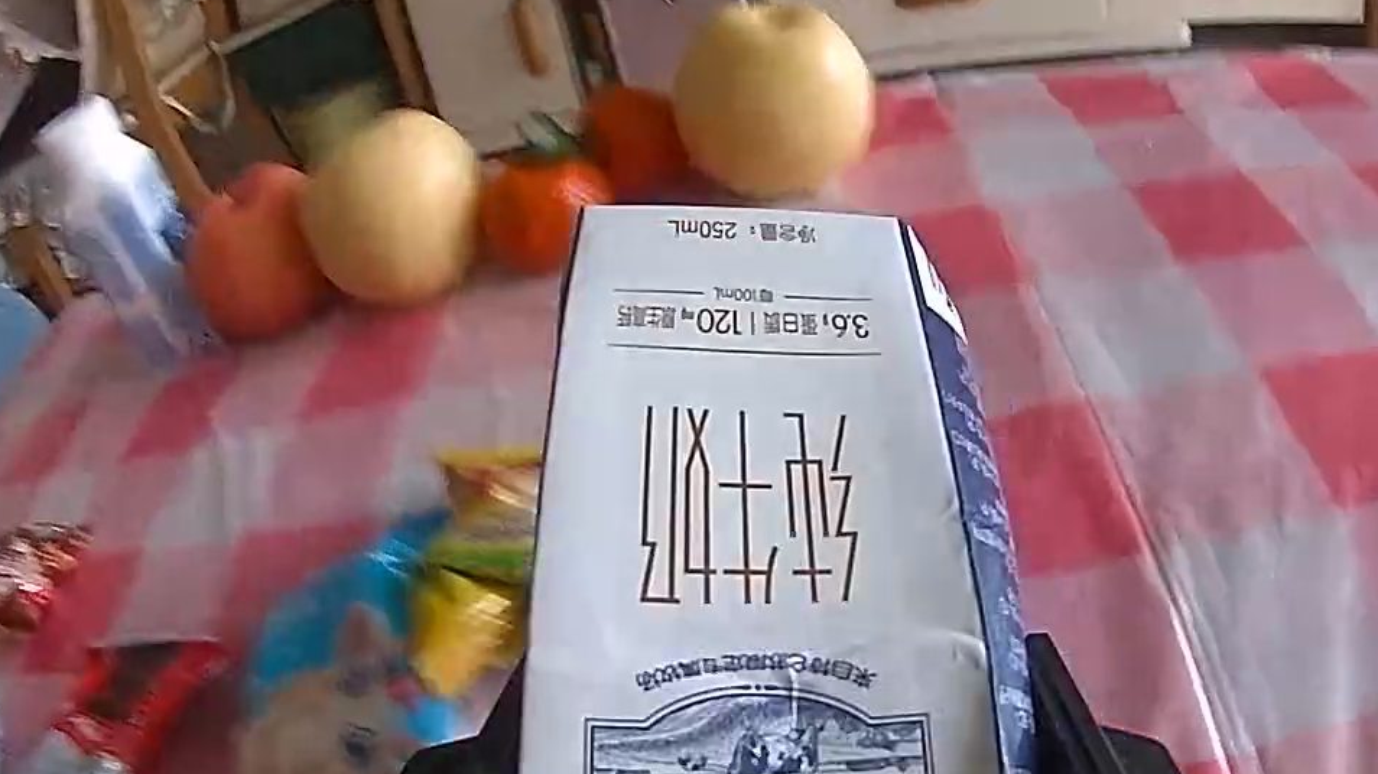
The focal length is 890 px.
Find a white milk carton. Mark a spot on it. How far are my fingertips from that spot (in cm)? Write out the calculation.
Where the fingertips would meet: pixel (793, 677), depth: about 12.9 cm
White milk carton: pixel (773, 647), depth: about 9.4 cm
Forward = object depth - fingertip depth = 9.4 - 12.9 = -3.5 cm
Right of the fingertips: about -0.2 cm
Down from the fingertips: about -1.3 cm
Total distance = sqrt(forward^2 + right^2 + down^2) = sqrt((-3.5)^2 + (-0.2)^2 + (-1.3)^2) = 3.7 cm
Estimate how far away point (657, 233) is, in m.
0.12
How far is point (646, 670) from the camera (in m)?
0.09
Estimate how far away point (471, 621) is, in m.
0.19
